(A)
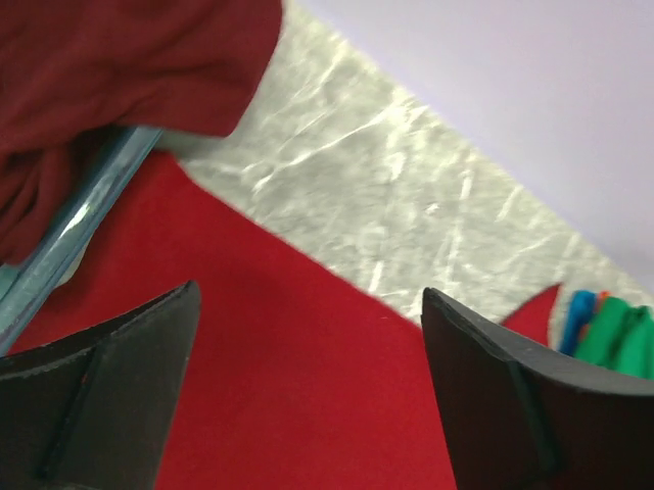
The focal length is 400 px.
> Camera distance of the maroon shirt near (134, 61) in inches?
6.8 inches
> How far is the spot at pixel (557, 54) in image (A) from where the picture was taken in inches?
11.7 inches
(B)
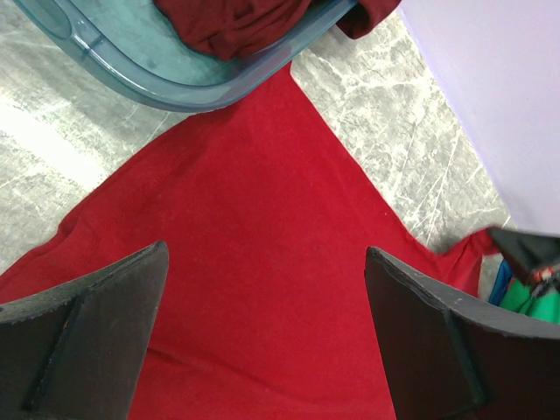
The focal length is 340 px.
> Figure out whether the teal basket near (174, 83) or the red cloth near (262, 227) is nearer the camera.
the teal basket
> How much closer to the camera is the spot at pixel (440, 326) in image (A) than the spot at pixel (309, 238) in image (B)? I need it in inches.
10.3 inches
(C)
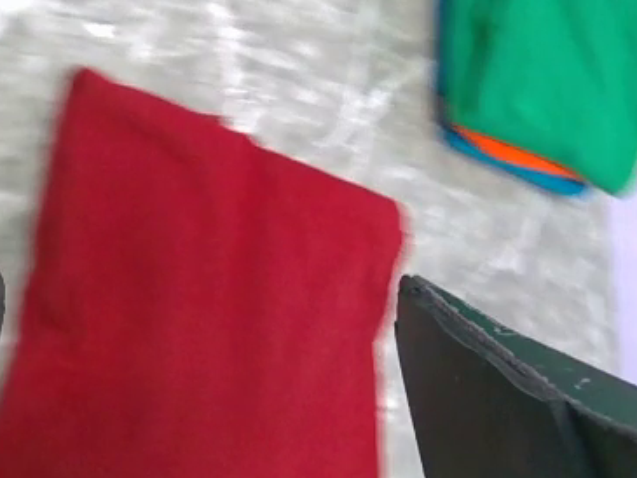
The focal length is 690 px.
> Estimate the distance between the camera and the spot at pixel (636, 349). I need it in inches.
30.0 inches
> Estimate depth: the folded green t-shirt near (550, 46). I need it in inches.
21.8 inches
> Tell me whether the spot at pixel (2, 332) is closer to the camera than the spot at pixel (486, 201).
yes
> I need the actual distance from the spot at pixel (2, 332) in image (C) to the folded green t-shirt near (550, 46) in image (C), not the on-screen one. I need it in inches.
17.9 inches
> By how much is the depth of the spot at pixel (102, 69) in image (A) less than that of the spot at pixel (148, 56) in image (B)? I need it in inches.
4.6 inches
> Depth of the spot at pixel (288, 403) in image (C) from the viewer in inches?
16.0 inches
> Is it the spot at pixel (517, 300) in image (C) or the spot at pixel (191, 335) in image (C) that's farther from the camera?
the spot at pixel (517, 300) in image (C)
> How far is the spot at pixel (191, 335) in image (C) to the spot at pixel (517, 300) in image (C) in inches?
14.1 inches
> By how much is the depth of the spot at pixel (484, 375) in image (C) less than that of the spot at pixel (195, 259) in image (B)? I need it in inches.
8.1 inches
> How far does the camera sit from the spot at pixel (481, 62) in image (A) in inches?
13.1 inches
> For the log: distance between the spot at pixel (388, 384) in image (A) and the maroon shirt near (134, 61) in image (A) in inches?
13.6 inches
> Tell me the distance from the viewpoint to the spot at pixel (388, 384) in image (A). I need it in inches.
15.7 inches
